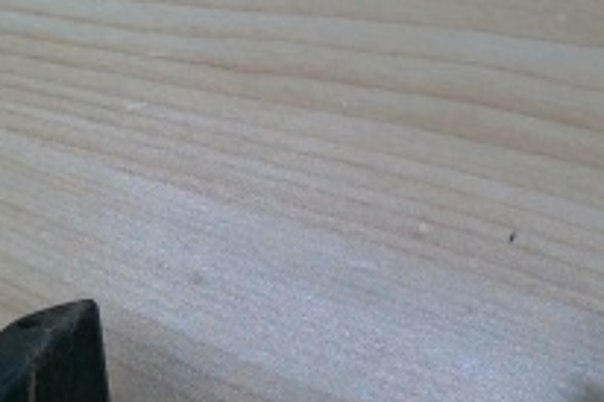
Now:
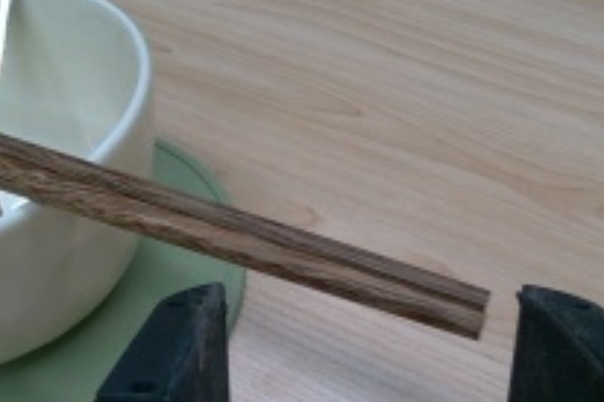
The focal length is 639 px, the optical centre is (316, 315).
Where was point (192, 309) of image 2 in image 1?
on the gripper
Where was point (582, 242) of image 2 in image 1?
out of view
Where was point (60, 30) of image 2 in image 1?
out of view
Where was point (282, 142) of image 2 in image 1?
out of view
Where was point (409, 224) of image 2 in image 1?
out of view
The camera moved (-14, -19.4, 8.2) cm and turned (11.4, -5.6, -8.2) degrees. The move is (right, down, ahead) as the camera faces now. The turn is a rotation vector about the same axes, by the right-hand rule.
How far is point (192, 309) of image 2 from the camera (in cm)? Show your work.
Match in image 1: it moves with the camera, so can't triangulate
Estimated depth ≈ 9.4 cm
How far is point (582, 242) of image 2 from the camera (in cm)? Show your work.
Match in image 1: out of view, so can't triangulate
Estimated depth ≈ 21.1 cm
